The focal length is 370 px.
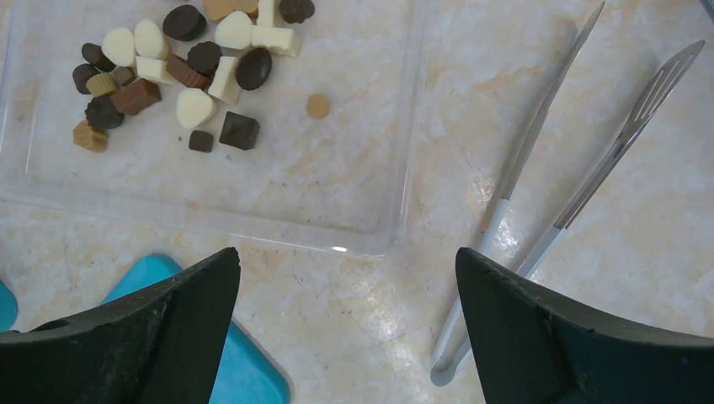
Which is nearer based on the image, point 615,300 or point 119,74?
point 615,300

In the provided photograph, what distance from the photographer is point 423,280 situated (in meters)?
0.29

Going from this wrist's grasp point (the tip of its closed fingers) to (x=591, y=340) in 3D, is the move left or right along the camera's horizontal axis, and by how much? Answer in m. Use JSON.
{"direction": "right", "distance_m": 0.046}

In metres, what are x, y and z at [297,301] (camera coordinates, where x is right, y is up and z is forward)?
(-0.050, -0.082, 0.305)

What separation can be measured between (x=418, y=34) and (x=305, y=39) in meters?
0.10

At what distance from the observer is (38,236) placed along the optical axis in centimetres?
34.7

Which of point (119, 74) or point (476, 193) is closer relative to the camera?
point (476, 193)

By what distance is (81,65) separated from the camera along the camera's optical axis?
324mm

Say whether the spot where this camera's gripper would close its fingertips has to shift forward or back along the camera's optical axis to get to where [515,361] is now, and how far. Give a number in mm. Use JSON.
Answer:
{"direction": "back", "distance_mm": 55}

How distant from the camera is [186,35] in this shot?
0.31 metres

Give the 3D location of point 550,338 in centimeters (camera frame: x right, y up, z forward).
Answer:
(4.2, -2.9, 7.8)

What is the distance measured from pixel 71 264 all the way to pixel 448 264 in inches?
13.65

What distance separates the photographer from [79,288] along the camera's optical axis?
338mm

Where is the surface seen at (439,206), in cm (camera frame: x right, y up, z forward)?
(6.5, -0.2, 28.9)

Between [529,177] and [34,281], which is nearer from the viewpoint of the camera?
[529,177]

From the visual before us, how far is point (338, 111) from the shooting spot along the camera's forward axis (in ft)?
0.99

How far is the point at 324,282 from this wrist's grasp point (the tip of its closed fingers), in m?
0.16

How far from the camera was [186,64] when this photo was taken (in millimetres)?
302

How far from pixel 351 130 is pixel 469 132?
3.71 inches

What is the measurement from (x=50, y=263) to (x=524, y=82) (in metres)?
0.45

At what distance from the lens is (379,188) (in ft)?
0.97

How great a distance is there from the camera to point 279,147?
0.31 m

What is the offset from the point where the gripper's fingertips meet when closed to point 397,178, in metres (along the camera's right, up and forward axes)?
(0.037, 0.042, 0.145)

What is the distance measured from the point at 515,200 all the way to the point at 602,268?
0.08 metres

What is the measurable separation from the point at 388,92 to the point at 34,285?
1.245ft
